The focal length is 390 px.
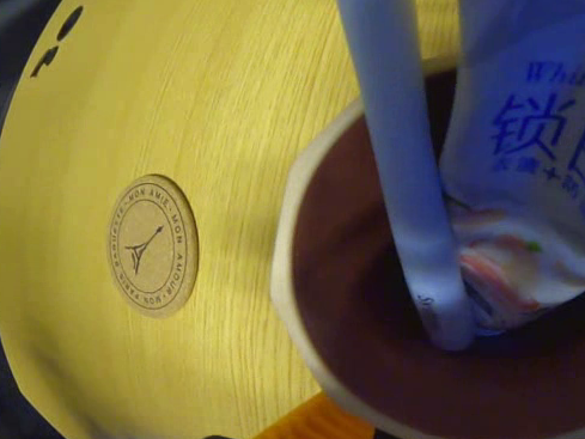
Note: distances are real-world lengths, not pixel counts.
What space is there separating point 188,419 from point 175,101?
0.791 ft

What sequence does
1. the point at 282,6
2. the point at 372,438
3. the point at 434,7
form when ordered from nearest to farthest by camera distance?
the point at 372,438 → the point at 434,7 → the point at 282,6

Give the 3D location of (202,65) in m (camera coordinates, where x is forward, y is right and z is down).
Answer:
(0.241, -0.069, -0.112)

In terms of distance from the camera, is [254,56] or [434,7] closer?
[434,7]

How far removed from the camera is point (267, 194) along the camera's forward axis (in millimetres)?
205

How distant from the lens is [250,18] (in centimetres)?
22.7

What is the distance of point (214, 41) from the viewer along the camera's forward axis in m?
0.239

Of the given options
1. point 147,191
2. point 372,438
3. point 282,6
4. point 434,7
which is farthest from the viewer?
point 147,191

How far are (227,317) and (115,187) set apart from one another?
143mm

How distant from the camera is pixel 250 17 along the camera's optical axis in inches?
8.93

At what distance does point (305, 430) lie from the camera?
0.295 feet

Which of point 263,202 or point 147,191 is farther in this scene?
point 147,191

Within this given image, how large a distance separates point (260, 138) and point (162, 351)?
170mm

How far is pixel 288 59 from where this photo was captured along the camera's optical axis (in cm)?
20.7

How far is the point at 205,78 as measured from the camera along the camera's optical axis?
237mm

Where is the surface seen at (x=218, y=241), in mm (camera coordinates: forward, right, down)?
(219, -43, 14)

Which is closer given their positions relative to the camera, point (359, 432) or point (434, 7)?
point (359, 432)

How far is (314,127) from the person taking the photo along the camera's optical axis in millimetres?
195

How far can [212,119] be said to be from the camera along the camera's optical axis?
229mm

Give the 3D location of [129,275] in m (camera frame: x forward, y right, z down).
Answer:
(0.257, -0.120, 0.045)

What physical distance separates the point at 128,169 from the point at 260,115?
4.73 inches

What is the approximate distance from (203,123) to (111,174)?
0.102 meters

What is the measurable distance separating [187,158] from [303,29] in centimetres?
11.1
